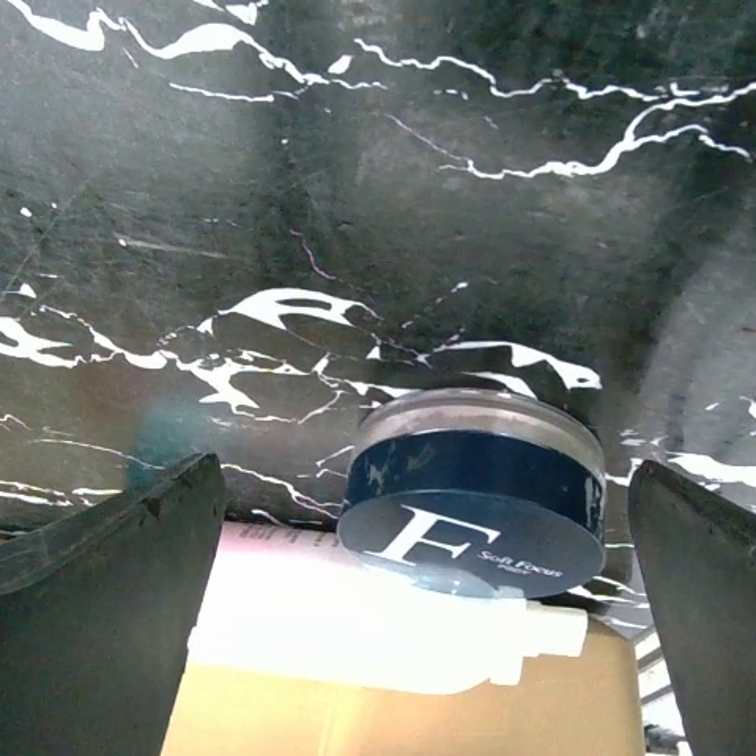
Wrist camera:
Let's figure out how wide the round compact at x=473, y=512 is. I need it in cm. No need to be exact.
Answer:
6
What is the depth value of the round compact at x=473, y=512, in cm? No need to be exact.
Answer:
15
